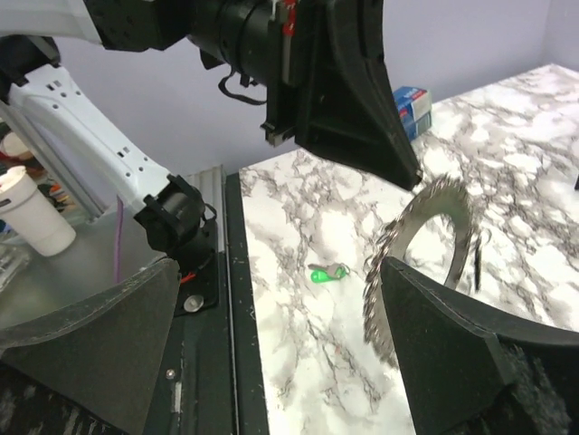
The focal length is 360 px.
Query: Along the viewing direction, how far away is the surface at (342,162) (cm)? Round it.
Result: about 25 centimeters
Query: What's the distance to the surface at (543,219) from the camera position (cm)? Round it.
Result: about 46 centimeters
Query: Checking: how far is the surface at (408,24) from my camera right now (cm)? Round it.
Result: about 69 centimeters
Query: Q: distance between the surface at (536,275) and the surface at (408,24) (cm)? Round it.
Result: about 53 centimeters
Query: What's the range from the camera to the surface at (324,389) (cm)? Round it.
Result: about 38 centimeters
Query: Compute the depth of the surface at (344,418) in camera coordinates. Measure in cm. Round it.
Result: about 35 centimeters
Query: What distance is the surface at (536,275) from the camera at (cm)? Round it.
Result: about 40 centimeters
